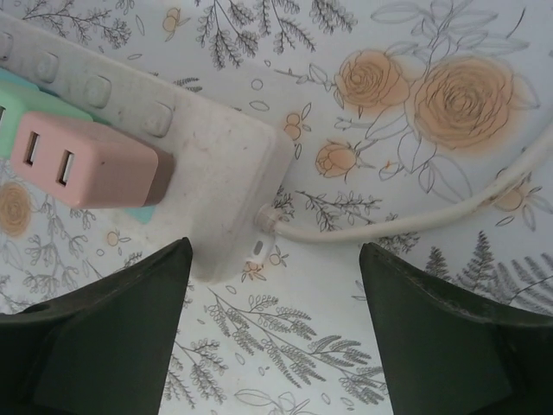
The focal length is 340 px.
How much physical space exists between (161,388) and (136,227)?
0.077m

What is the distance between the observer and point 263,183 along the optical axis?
148mm

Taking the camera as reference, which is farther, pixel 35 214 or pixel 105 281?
pixel 35 214

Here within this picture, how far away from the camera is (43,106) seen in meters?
0.134

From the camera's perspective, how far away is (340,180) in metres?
0.161

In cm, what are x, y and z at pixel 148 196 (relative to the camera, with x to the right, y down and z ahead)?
(-5.6, -0.4, 14.6)

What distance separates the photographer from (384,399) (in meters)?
0.155

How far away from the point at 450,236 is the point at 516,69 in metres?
0.072

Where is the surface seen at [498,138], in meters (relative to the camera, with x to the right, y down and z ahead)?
(0.090, -0.028, 0.138)

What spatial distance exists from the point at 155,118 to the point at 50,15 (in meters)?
0.153

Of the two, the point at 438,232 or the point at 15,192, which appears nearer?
the point at 438,232

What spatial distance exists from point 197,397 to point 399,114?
0.183m

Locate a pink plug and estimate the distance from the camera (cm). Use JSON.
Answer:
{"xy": [86, 169], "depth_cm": 11.6}

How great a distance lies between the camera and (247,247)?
165 mm

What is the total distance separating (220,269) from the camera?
0.153 metres

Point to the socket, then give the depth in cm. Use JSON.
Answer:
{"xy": [216, 147], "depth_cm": 14.8}

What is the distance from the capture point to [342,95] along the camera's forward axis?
0.161 m

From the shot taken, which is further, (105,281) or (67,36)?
(67,36)

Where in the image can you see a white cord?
(415, 220)

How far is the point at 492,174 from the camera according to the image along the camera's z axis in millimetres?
139
